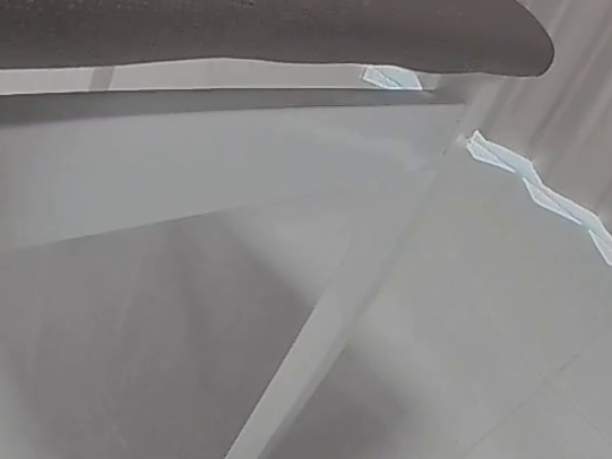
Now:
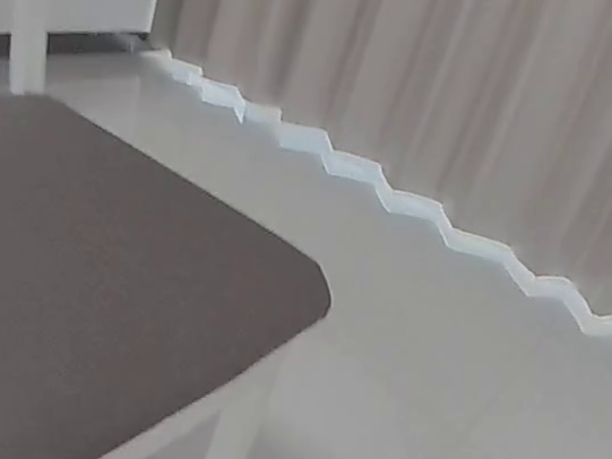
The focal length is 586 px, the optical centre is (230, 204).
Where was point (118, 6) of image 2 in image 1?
out of view
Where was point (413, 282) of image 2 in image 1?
[499, 226]
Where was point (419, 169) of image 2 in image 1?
[513, 121]
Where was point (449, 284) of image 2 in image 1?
[534, 237]
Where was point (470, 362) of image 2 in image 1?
[555, 313]
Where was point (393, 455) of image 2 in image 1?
[476, 385]
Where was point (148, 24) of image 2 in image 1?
out of view
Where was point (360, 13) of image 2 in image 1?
out of view
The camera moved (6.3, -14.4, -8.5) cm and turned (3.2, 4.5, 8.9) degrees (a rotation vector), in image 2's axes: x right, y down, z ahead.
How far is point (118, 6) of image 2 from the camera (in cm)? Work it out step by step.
In image 1: out of view, so can't triangulate
Depth by eye ~ 213.6 cm
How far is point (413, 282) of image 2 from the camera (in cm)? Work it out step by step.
In image 1: (499, 226)
Lens distortion: too large to triangulate
Depth by eye ~ 129.5 cm
